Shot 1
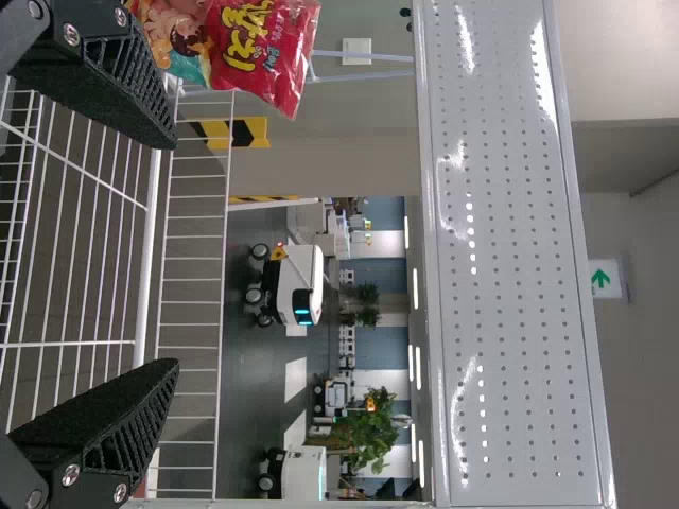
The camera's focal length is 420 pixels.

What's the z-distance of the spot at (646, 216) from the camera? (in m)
About 2.21 metres from the camera.

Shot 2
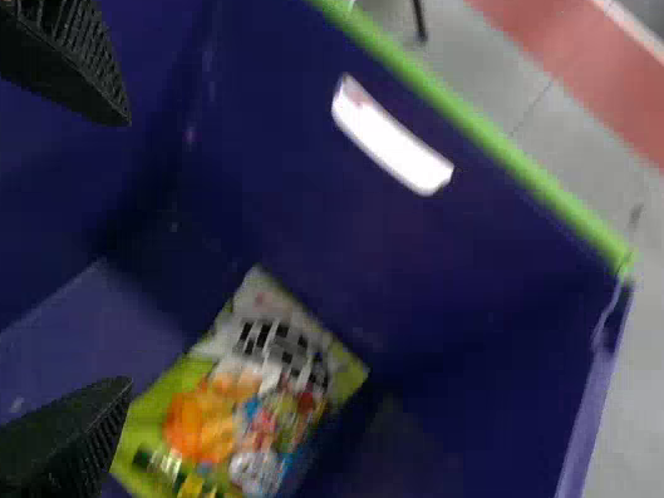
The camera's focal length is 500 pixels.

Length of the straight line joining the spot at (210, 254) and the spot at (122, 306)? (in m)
They're about 0.10 metres apart.

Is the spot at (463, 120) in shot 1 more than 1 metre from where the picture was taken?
no

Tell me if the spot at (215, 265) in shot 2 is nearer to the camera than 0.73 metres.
yes

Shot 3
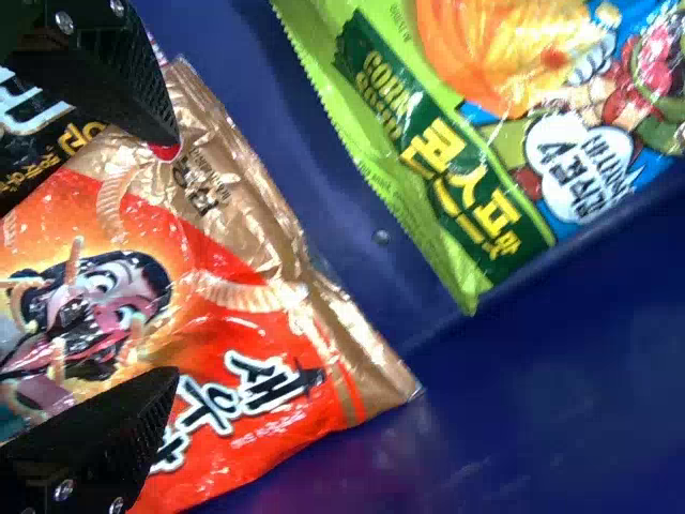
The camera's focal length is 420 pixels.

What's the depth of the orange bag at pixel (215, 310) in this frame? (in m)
The depth is 0.16 metres.

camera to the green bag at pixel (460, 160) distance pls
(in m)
The green bag at pixel (460, 160) sits about 0.16 metres away.

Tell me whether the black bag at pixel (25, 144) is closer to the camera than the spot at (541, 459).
no

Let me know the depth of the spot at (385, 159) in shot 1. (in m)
It's roughly 1.88 metres from the lens.

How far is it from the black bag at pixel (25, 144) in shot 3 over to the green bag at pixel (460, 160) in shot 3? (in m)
About 0.16 metres.

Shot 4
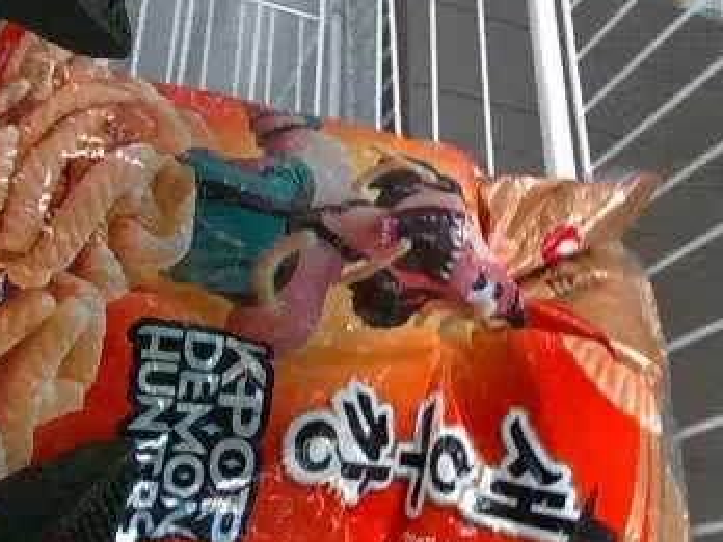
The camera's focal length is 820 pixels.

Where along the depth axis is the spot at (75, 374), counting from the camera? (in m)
The camera is 0.18 metres from the spot at (75, 374).

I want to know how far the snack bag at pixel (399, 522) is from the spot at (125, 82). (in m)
I'd say 0.14 metres.

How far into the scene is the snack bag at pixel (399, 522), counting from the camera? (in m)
Close to 0.20 metres.

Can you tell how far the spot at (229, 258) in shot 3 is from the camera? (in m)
Its depth is about 0.16 metres.

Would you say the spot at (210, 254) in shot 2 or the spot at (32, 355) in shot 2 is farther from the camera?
I'd go with the spot at (210, 254) in shot 2.

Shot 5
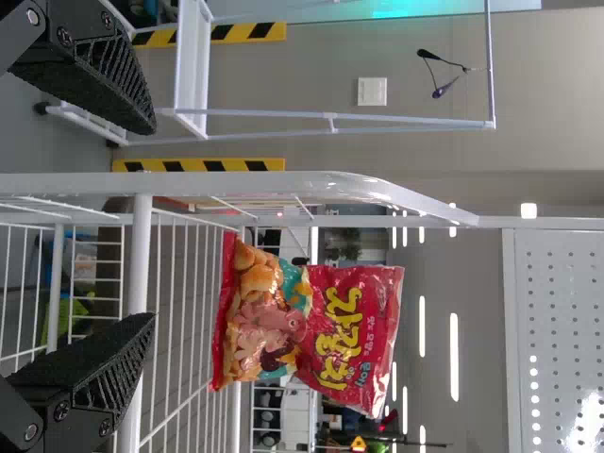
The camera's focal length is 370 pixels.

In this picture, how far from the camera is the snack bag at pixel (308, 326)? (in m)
0.42 metres or so.

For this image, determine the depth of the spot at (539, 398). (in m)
0.42 metres or so.

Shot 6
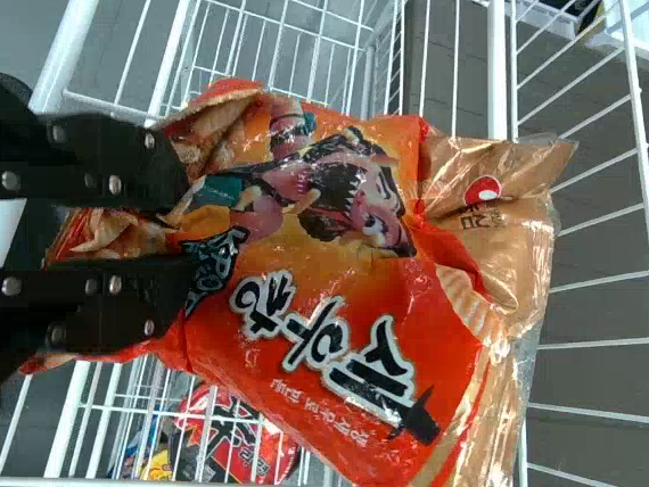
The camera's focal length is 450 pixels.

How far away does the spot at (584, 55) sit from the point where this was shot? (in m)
Looks like 0.60 metres.

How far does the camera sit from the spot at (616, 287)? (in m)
Looks like 0.51 metres.

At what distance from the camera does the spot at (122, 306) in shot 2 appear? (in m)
Approximately 0.46 metres.

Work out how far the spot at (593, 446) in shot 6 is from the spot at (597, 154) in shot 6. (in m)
Roughly 0.35 metres in a straight line.

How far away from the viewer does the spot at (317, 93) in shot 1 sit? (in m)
The spot at (317, 93) in shot 1 sits about 1.68 metres away.

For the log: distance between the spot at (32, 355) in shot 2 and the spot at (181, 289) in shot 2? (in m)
Estimated: 0.14 metres.

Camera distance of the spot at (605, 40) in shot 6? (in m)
That's 1.08 metres.

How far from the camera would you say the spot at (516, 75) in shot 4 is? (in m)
It's roughly 0.60 metres from the lens.

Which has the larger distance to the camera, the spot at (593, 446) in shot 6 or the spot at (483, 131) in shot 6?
The spot at (483, 131) in shot 6, it's more distant.

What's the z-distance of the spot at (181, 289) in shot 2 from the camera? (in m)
0.49 metres from the camera.

